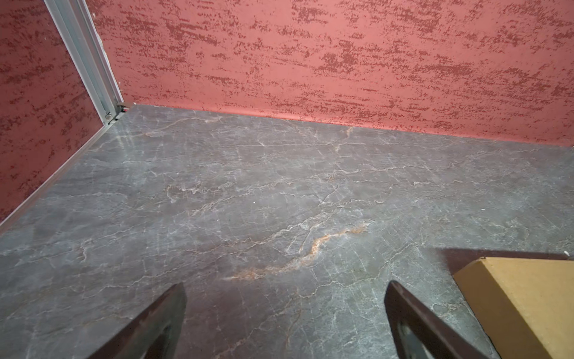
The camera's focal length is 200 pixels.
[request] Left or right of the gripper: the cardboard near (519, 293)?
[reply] Right.
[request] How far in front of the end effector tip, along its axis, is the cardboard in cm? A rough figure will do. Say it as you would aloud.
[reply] Six centimetres.
